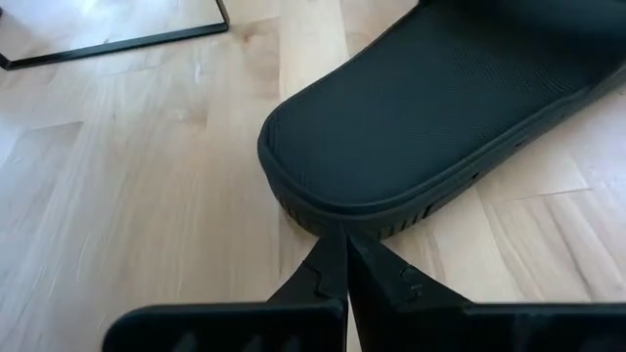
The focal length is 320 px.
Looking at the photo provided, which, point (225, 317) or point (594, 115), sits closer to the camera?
point (225, 317)

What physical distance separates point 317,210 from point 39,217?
0.163 metres

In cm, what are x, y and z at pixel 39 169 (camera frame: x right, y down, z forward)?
(-17.3, -0.6, 19.6)

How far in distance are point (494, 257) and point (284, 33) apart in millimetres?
200

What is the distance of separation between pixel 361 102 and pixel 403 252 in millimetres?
75

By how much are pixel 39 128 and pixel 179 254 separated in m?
0.160

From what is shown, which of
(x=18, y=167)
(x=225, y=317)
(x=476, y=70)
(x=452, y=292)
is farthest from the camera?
(x=18, y=167)

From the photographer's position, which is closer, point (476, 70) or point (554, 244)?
point (554, 244)

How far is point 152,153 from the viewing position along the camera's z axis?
0.190 m

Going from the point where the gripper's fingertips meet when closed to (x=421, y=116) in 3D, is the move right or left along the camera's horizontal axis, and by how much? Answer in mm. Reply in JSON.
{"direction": "right", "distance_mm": 39}

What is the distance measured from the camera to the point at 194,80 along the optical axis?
0.220m

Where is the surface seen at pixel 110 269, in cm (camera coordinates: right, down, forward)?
(-10.0, 4.4, 15.3)

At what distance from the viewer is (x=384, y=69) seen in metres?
0.168

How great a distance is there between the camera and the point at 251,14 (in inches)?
10.04

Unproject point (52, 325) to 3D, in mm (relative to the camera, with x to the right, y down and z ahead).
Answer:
(-119, 66, 142)

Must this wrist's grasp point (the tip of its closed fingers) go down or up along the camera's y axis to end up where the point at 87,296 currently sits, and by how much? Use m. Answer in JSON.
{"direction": "down", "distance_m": 0.036}

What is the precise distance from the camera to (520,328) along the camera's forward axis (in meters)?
0.035

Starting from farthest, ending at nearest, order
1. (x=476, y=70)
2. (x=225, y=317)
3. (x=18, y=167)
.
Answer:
1. (x=18, y=167)
2. (x=476, y=70)
3. (x=225, y=317)

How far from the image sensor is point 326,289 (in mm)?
62

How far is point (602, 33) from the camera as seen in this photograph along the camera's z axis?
0.515 ft

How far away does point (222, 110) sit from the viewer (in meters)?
0.200

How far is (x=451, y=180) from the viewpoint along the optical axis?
0.423 ft

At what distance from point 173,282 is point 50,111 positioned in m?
0.179

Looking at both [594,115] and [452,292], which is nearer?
[452,292]

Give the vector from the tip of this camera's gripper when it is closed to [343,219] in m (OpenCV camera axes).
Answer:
(0.001, -0.003, 0.015)

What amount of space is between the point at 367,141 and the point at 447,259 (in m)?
0.061

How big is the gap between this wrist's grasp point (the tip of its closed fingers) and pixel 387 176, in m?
0.035
